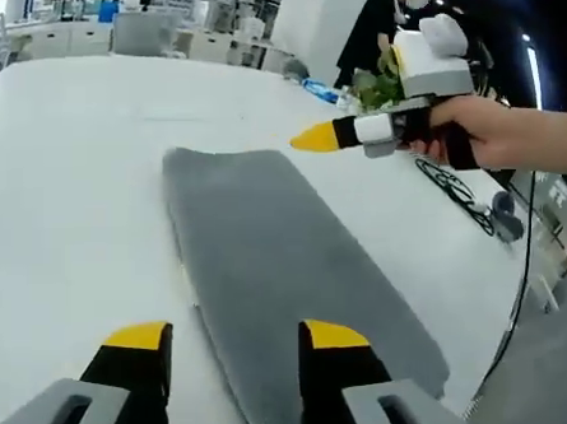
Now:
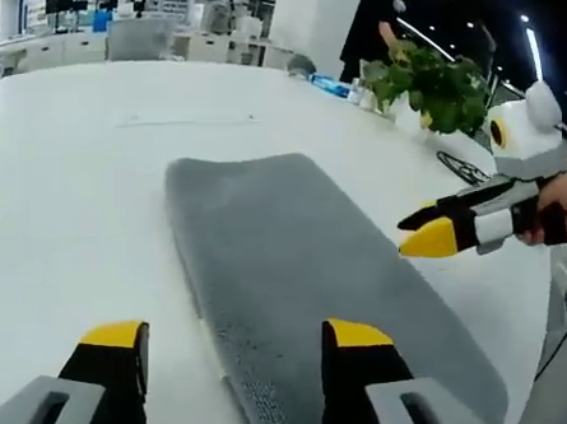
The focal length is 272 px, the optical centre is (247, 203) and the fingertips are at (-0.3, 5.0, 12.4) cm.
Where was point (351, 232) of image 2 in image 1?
[316, 225]
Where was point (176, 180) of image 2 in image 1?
[173, 170]
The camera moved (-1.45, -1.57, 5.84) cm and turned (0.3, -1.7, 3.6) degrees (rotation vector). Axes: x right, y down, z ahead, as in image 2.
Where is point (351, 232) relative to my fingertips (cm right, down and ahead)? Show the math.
In image 1: (316, 225)
Lens distortion: too large to triangulate
Depth by eye ≈ 24.8 cm
Right of the camera ≈ 10.0 cm
Down from the camera ≈ 2.8 cm
From the fingertips = (right, down, depth) - fingertips = (10.0, 2.8, 24.8) - (-0.3, 5.0, 12.4) = (10.3, -2.2, 12.4) cm
Between the fingers? no
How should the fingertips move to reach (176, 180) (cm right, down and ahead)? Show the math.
In image 1: (173, 170)
Lens distortion: small
Corrected for the turn = (173, 170) rotated by (-0.3, 1.7, -3.6) degrees = (180, 176)
Shift in x = 180 - 176 = 4 px, too small to triangulate
Depth by eye ≈ 25.8 cm
Right of the camera ≈ -6.9 cm
Down from the camera ≈ -2.2 cm
From the fingertips = (right, down, depth) - fingertips = (-6.9, -2.2, 25.8) - (-0.3, 5.0, 12.4) = (-6.6, -7.2, 13.4) cm
Between the fingers? no
